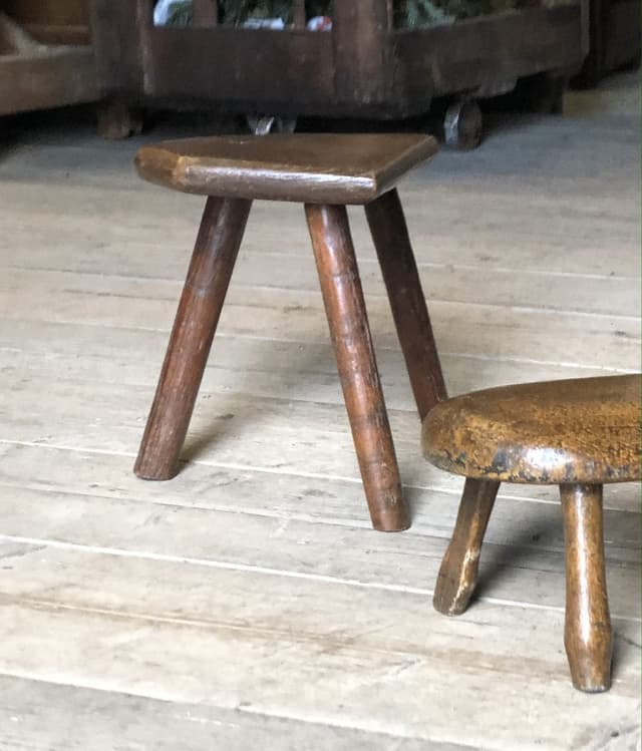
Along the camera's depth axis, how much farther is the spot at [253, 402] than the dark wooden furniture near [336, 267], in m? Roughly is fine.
0.4 m
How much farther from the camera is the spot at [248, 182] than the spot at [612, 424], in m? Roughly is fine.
0.2 m
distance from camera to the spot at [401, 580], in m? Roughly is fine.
1.7 m
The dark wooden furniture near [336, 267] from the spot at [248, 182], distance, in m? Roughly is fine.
0.1 m
